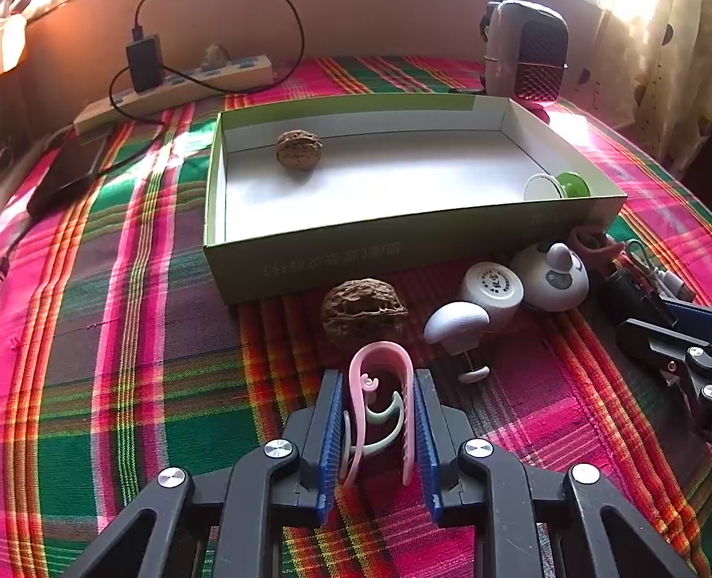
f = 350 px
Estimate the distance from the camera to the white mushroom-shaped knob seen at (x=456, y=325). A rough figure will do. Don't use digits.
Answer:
Twelve centimetres.
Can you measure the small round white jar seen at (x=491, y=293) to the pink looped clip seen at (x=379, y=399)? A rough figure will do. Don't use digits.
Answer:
Six centimetres.
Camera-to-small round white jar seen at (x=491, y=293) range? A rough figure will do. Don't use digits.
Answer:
Fourteen centimetres.
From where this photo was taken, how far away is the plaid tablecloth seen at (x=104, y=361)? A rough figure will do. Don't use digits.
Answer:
Thirteen centimetres.
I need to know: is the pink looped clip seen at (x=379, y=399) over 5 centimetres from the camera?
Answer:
Yes.
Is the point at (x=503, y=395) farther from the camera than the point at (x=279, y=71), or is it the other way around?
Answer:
The point at (x=279, y=71).
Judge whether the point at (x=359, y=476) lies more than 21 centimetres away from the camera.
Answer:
No.
